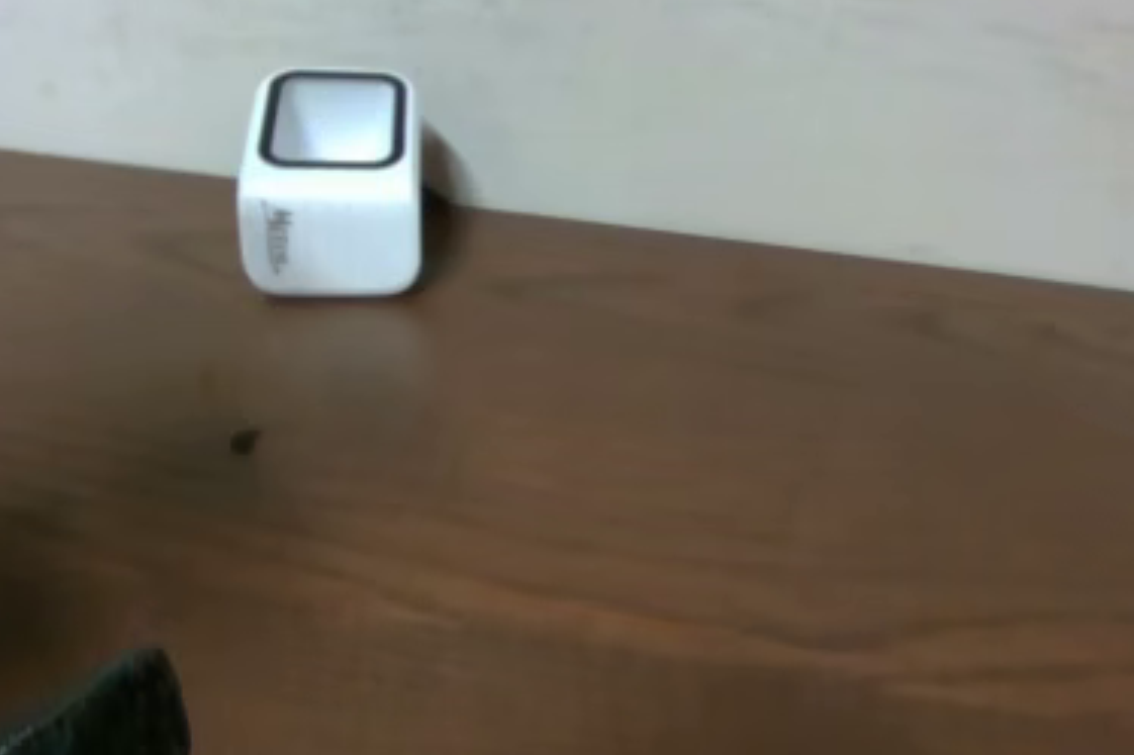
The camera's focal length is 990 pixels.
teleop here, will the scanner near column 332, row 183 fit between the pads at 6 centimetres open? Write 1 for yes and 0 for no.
0
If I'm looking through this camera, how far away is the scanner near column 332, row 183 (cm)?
47.1
